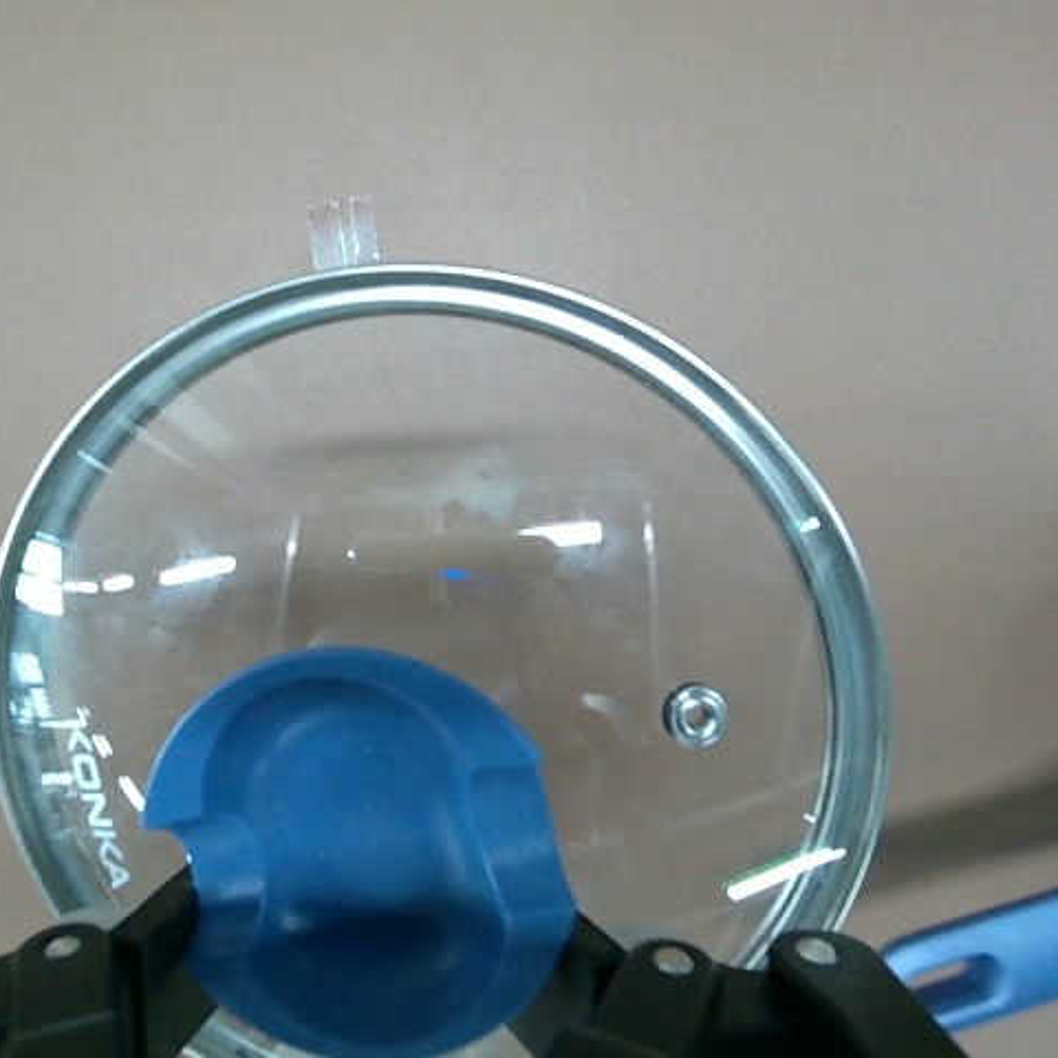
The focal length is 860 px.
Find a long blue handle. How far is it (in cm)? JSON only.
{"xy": [1037, 948], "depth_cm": 23.7}
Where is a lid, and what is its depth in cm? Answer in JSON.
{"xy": [468, 472], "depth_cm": 31.7}
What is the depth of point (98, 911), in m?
0.120
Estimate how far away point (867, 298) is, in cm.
31.0
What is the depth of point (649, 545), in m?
0.320
